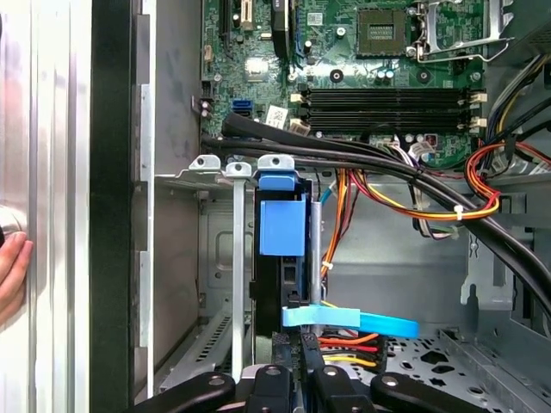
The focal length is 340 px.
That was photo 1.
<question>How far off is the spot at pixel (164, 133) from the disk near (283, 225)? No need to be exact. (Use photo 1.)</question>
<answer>Around 119 mm.</answer>
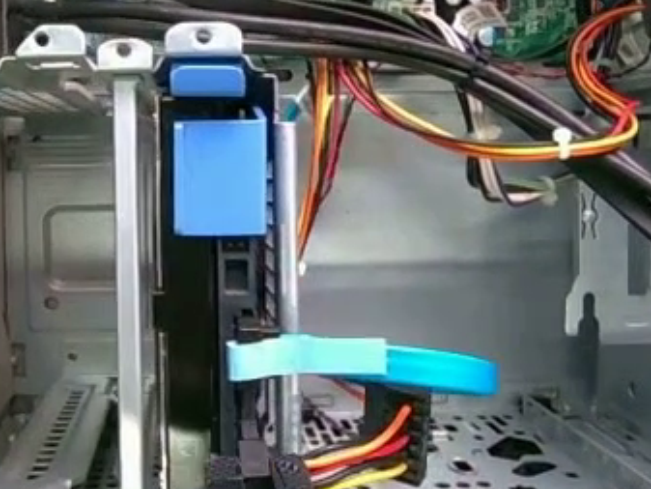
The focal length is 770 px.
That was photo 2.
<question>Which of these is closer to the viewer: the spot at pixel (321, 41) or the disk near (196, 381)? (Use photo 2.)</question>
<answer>The nearer one is the disk near (196, 381).</answer>
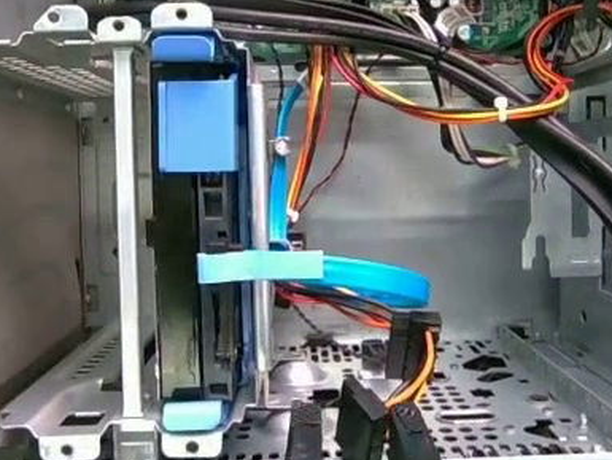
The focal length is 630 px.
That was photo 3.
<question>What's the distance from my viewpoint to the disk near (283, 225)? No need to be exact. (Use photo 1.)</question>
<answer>Its depth is about 161 mm.</answer>
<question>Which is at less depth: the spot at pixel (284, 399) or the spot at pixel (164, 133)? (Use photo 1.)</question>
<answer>The spot at pixel (284, 399) is closer.</answer>
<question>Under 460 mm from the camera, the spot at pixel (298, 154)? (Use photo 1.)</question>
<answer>yes</answer>
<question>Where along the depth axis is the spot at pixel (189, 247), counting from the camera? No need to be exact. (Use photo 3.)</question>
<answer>187 mm.</answer>
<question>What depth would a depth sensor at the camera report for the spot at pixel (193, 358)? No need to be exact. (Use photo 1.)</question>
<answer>It's about 217 mm away.</answer>
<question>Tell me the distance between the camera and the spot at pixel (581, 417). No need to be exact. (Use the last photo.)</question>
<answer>About 231 mm.</answer>
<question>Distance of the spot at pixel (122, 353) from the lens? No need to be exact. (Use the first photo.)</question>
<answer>Maybe 150 mm.</answer>
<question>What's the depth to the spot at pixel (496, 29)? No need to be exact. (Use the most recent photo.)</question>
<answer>Its depth is about 317 mm.</answer>
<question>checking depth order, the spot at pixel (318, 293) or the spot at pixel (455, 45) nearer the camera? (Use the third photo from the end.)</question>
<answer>Closer: the spot at pixel (318, 293)</answer>
